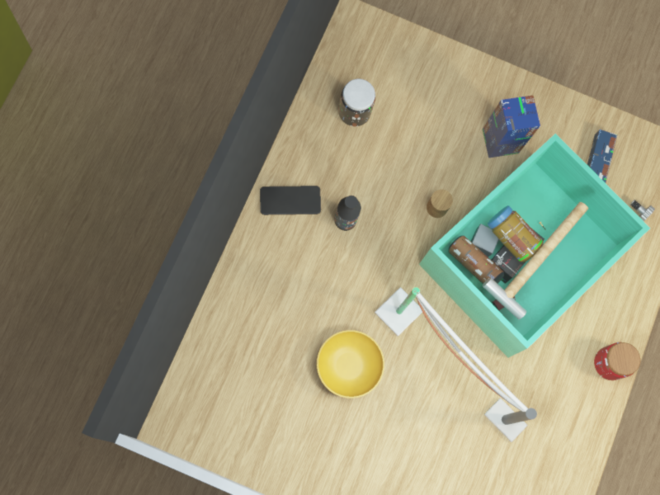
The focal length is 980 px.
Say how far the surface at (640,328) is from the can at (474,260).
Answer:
Around 0.44 metres.
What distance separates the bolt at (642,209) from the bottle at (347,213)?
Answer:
Around 0.72 metres.
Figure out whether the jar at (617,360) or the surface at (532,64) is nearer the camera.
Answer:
The jar at (617,360).
